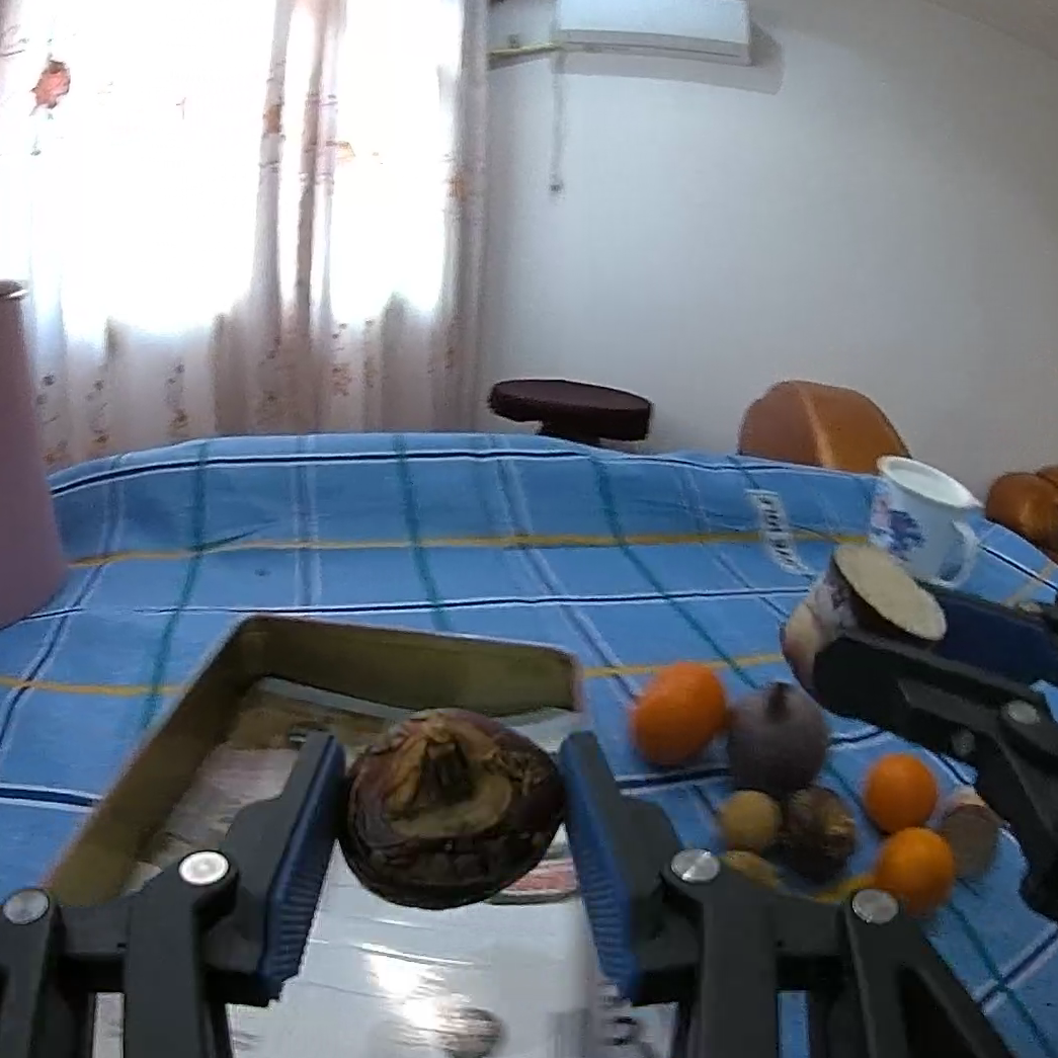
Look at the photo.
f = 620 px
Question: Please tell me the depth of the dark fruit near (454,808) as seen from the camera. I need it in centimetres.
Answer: I'd estimate 9.8 centimetres.

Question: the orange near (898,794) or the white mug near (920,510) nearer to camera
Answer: It's the orange.

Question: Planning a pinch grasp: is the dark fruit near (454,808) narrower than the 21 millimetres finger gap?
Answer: No

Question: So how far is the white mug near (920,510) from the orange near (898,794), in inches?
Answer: Close to 12.6 inches.

